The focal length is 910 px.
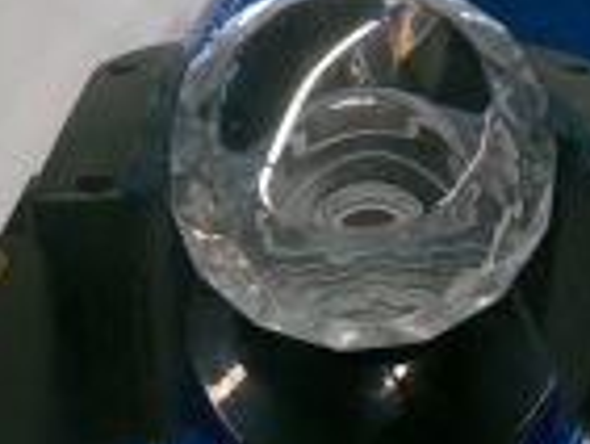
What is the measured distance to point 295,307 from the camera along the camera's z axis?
0.306 feet

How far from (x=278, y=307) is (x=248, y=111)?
0.02 metres

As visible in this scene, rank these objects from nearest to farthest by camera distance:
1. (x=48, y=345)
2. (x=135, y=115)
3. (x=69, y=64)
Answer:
(x=48, y=345) → (x=135, y=115) → (x=69, y=64)

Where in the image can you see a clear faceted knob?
(361,186)

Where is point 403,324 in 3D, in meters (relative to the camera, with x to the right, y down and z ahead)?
(0.011, 0.010, 0.094)

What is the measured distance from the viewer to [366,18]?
105 mm

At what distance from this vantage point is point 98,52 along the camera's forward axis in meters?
0.17

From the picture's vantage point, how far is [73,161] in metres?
0.09

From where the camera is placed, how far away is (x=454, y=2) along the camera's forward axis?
4.08 inches

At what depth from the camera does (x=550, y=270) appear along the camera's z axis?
0.10 meters

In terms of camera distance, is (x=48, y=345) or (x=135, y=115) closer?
(x=48, y=345)

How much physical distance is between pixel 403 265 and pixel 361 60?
0.086 feet

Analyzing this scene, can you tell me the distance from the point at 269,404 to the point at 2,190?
73 millimetres

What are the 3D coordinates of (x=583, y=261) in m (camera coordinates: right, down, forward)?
(0.029, 0.004, 0.091)

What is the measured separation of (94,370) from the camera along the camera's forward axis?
0.283 ft

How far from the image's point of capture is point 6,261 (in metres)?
0.08
